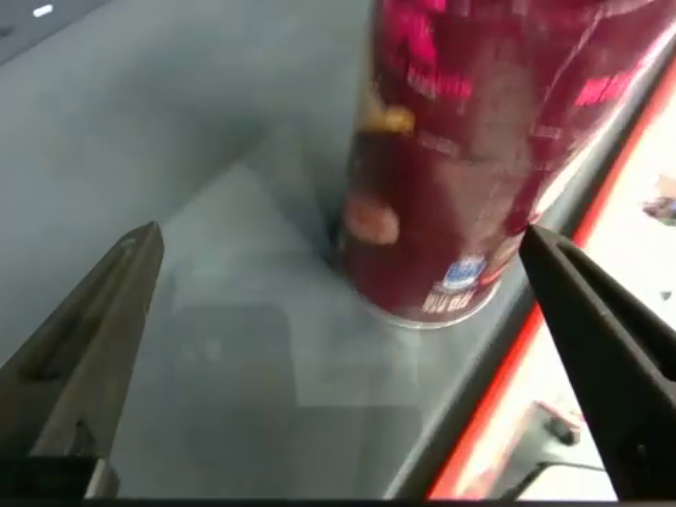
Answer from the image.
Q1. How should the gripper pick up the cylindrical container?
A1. Place the jaws on opposite sides of its body and close them gently so that it isn't dented.

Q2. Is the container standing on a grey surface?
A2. Yes, it is standing on a smooth grey surface.

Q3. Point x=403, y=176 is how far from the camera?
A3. 12.4 centimetres

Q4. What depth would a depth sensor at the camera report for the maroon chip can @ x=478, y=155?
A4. 10.9 centimetres

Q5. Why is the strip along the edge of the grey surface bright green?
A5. The strip along the edge is red, not green.

